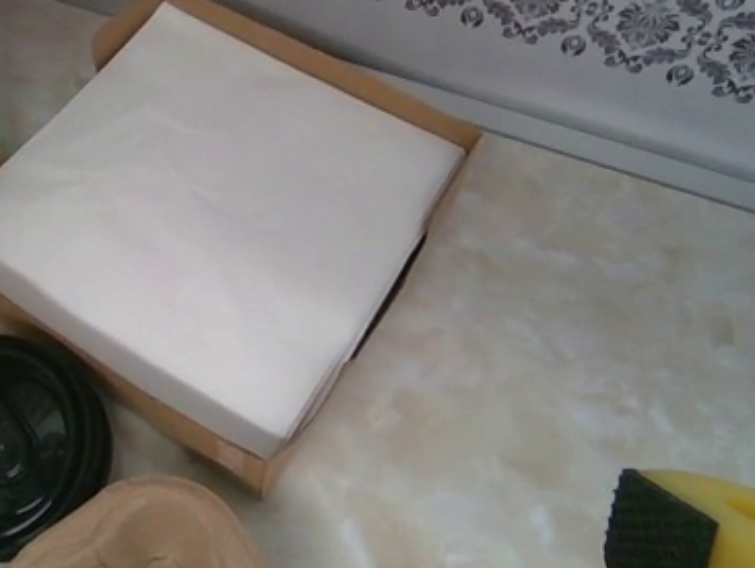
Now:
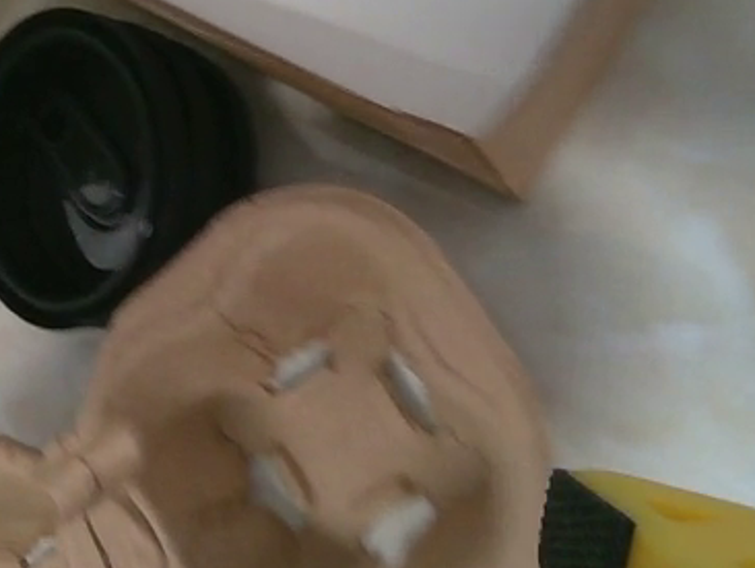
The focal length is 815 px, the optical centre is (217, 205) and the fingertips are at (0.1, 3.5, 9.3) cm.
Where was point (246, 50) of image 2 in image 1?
[122, 384]
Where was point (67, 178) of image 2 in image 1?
out of view
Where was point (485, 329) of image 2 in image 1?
out of view
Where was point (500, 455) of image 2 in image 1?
out of view
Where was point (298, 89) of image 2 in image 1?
[140, 417]
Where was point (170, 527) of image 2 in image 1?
out of view
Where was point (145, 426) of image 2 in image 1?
out of view
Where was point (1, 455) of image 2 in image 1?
out of view
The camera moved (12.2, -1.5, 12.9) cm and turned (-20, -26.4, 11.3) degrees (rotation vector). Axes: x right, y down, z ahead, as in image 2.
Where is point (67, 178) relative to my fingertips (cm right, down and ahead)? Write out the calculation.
Match in image 1: out of view, so can't triangulate
Estimated depth ≈ 24.9 cm
Right of the camera = (x - centre x) · depth / focal length = (67 - 217) · 24.9 / 815 = -4.6 cm
Down from the camera = (y - centre y) · depth / focal length = (178 - 205) · 24.9 / 815 = -0.8 cm
Offset = (right, down, depth) - fingertips = (-4.6, -0.8, 24.9) - (0.1, 3.5, 9.3) = (-4.7, -4.3, 15.6) cm
Between the fingers? no
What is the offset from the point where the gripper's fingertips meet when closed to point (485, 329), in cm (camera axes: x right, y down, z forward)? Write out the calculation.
Match in image 1: out of view, so can't triangulate
Estimated depth ≈ 16.7 cm
Right of the camera = (x - centre x) · depth / focal length = (485 - 217) · 16.7 / 815 = 5.5 cm
Down from the camera = (y - centre y) · depth / focal length = (329 - 205) · 16.7 / 815 = 2.5 cm
Offset = (right, down, depth) - fingertips = (5.5, 2.5, 16.7) - (0.1, 3.5, 9.3) = (5.4, -1.0, 7.4) cm
Between the fingers? no
